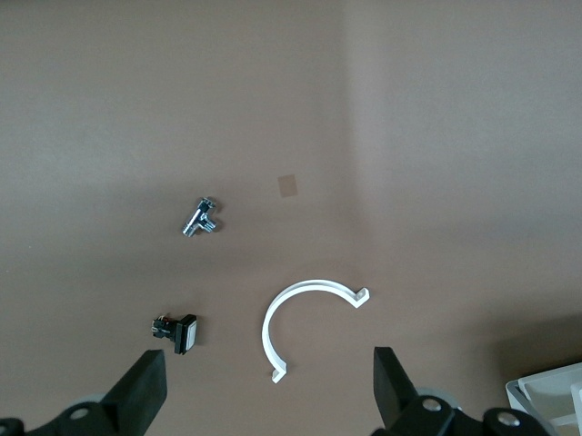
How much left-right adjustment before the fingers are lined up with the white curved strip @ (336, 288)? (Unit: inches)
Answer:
Right by 2.9 inches
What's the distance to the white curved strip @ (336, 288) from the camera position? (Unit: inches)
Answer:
20.3 inches
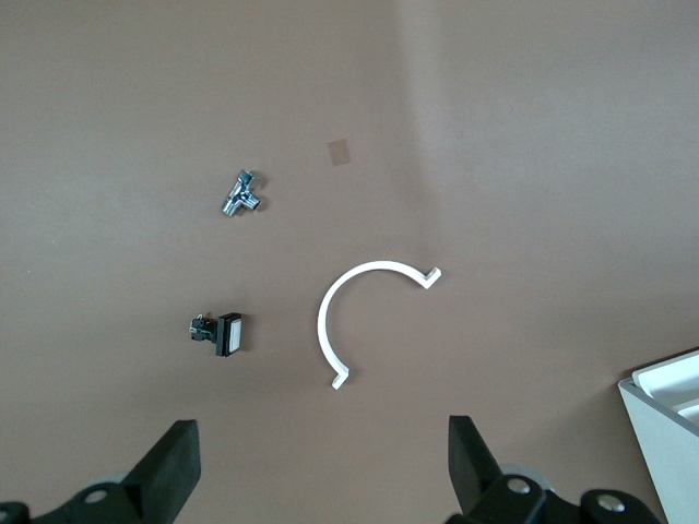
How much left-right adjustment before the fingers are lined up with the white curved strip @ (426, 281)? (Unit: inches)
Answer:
Right by 3.9 inches
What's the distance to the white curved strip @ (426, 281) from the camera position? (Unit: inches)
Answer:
20.5 inches
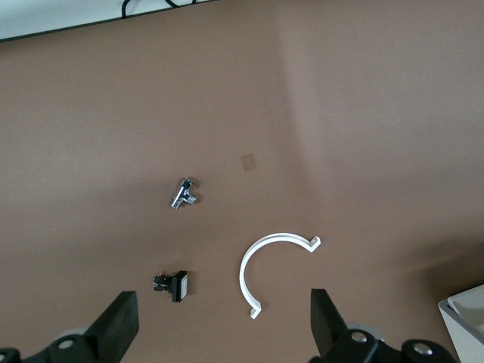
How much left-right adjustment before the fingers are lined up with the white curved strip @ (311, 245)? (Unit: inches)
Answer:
Right by 5.3 inches
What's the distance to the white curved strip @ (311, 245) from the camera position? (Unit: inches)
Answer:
21.4 inches
